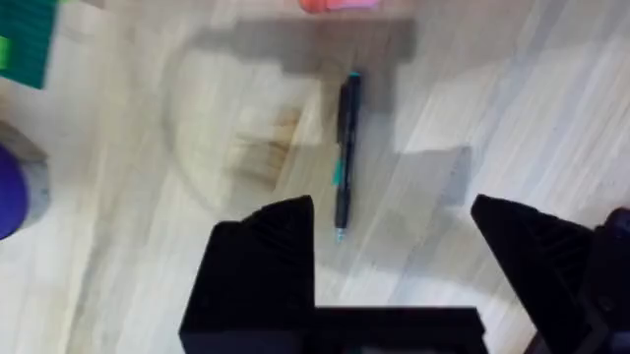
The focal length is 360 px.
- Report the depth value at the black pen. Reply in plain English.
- That's 28.1 cm.
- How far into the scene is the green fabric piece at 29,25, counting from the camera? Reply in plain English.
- The green fabric piece at 29,25 sits about 27.3 cm away.
